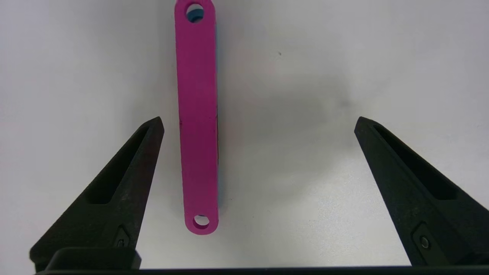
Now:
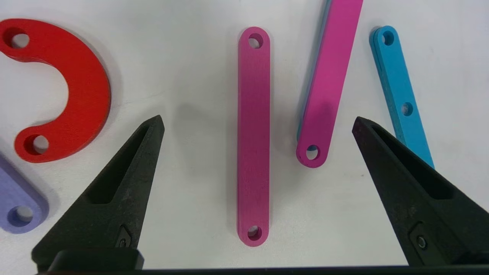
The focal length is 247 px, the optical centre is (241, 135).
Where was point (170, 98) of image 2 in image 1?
out of view
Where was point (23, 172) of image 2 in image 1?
out of view
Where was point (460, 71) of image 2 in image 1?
out of view
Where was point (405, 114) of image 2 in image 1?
out of view
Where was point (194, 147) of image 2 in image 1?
out of view
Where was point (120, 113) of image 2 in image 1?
out of view
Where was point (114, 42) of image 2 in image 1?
out of view
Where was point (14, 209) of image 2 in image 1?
out of view
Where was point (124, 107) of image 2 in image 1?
out of view
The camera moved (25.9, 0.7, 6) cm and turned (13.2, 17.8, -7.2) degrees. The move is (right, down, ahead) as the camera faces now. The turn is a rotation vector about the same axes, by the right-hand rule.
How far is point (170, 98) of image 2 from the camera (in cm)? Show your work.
In image 1: out of view, so can't triangulate
Depth ≈ 13.9 cm
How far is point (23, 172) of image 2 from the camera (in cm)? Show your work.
In image 1: out of view, so can't triangulate
Depth ≈ 12.2 cm
